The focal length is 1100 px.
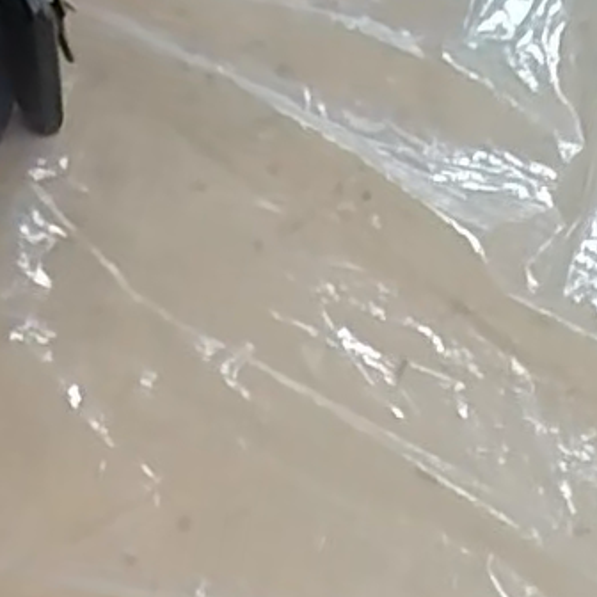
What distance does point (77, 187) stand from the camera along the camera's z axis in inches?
18.20

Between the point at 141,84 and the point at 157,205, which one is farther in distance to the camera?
the point at 141,84

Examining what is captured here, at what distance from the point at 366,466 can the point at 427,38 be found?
0.226 m

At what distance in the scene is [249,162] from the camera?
0.461 m

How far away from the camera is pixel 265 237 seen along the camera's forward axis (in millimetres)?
436

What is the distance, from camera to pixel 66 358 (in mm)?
400

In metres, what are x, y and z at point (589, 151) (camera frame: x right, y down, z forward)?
(0.119, -0.060, 0.445)

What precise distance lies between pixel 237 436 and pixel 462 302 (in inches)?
3.71

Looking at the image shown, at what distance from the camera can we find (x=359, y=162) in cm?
44.2

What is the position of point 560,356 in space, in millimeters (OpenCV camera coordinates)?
(91, 20, 376)

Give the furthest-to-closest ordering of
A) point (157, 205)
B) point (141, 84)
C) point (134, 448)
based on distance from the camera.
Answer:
point (141, 84) → point (157, 205) → point (134, 448)

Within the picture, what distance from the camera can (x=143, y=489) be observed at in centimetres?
36.4

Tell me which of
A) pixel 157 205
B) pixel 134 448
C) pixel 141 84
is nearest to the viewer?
pixel 134 448

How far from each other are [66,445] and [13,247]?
0.098 metres

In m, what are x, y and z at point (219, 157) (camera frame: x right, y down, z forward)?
(-0.032, -0.059, 0.465)

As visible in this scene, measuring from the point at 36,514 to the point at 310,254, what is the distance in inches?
5.51

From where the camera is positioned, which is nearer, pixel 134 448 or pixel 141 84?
pixel 134 448

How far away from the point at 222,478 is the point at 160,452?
2.4 cm

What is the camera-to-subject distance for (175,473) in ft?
1.205

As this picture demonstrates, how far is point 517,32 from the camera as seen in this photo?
0.507 metres

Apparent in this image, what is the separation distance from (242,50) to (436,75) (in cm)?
9.2

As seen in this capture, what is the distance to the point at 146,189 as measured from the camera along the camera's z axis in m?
0.459
